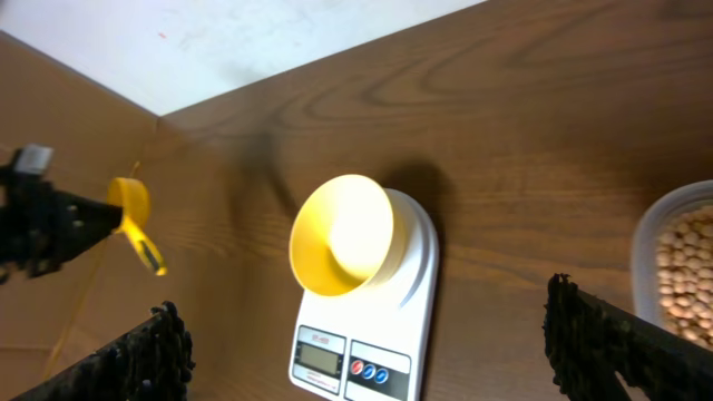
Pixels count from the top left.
- the tan-beige round beans located at 684,273 L-R distance from jaws: 0.191m to the right
- the tan-beige round beans located at 684,273 approach depth from fingertips: 0.100m
